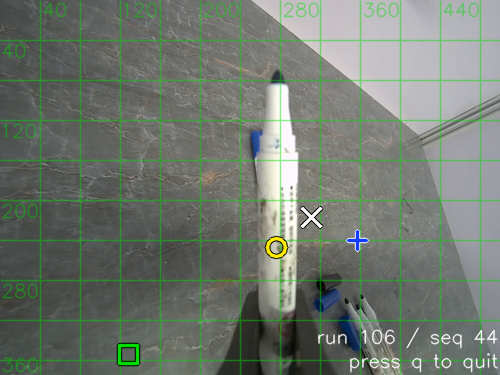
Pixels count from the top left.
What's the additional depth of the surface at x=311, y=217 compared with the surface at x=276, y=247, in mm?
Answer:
223
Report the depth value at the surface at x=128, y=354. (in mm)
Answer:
158
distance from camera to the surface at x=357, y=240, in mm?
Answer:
317
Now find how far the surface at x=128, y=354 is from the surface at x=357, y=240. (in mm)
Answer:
301
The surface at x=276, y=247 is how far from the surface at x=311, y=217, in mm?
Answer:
238
